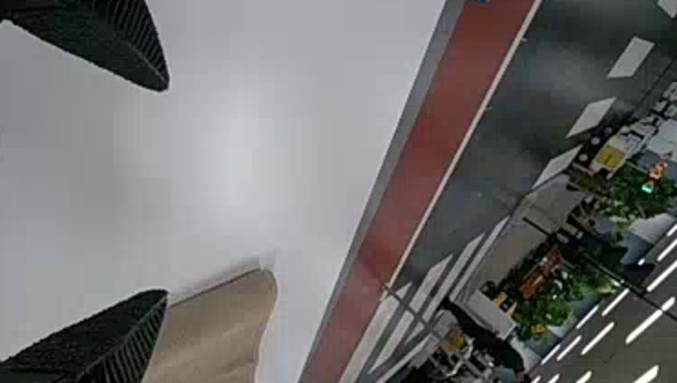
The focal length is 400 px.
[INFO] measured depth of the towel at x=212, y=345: 0.42 meters
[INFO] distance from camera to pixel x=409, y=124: 2.26 meters
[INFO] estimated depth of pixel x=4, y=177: 0.21 meters
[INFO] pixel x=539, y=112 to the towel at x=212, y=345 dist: 4.30 meters
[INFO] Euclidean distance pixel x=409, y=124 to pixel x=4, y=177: 2.16 meters
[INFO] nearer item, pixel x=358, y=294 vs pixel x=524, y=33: Pixel x=524, y=33
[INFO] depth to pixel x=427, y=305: 5.59 meters
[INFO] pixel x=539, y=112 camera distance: 4.02 meters
